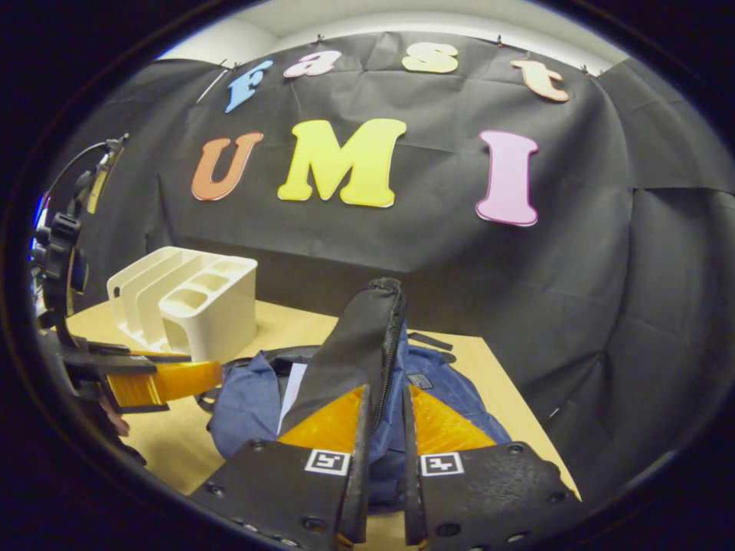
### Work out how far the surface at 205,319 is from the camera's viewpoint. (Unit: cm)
Somewhere near 34.5 centimeters.

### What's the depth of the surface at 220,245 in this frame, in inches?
29.7 inches.

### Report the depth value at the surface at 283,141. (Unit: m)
The depth is 0.671 meters.

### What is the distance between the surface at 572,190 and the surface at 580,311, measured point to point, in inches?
They're about 14.8 inches apart.

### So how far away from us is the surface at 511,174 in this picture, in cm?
It's 49.5 centimeters away.

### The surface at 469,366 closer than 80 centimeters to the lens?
Yep

